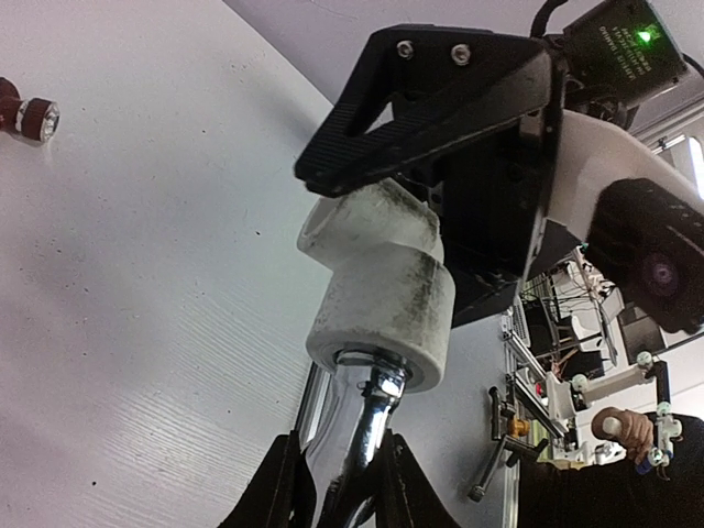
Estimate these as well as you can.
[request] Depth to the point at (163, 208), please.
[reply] 34.3 cm
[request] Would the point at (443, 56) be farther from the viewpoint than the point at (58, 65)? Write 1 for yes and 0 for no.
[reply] 0
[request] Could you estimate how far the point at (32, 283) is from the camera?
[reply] 22.3 cm
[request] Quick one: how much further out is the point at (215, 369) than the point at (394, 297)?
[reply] 23.1 cm
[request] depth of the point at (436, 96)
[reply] 9.5 cm
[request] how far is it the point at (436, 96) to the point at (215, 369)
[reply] 30.3 cm
